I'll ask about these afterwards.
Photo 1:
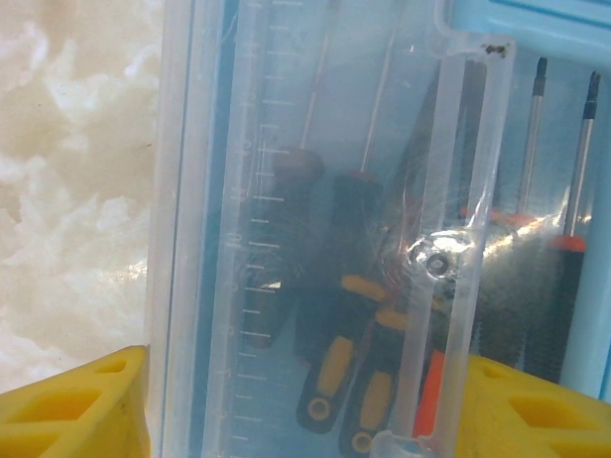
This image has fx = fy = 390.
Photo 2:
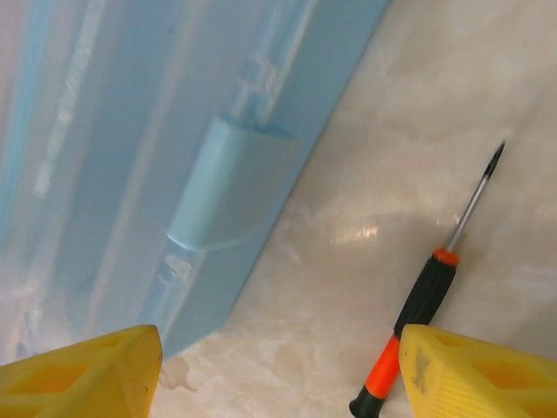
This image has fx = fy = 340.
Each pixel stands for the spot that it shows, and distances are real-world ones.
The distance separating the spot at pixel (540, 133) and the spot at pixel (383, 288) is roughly 94 millimeters.
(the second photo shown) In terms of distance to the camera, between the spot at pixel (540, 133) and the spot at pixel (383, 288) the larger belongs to the spot at pixel (383, 288).
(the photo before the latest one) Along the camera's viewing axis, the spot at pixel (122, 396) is 78 millimeters out.
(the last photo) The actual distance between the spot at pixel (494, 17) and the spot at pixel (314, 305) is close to 159 millimeters.
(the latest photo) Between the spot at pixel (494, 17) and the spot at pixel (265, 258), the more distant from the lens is the spot at pixel (265, 258).
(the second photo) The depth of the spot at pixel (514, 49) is 138 millimeters.
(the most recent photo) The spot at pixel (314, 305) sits 193 millimeters from the camera.
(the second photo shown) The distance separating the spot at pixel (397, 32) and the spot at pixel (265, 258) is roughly 137 millimeters.
